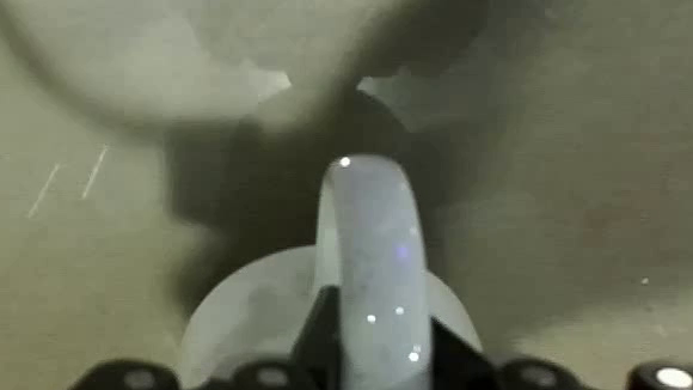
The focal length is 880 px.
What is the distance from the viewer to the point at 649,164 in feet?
0.81

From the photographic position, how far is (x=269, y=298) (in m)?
0.20

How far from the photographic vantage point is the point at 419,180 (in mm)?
245

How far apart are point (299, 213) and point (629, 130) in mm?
88

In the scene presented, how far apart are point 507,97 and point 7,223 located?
14.2 cm

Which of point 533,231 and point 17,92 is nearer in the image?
point 17,92

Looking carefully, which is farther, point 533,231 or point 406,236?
point 533,231

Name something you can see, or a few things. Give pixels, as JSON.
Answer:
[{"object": "white mug", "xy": [233, 318]}]

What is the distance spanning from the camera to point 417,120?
0.24m

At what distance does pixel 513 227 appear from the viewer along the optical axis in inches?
9.93

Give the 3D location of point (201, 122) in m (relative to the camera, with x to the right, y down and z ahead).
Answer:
(-0.039, -0.019, 0.234)

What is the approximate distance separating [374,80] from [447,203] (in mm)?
41

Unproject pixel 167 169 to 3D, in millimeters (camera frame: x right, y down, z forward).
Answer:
(-49, -7, 239)

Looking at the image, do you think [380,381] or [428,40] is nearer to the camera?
[380,381]

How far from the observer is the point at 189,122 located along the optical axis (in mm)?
234

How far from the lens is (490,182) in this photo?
9.70 inches

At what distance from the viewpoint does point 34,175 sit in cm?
23.7

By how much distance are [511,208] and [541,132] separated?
2.2 cm
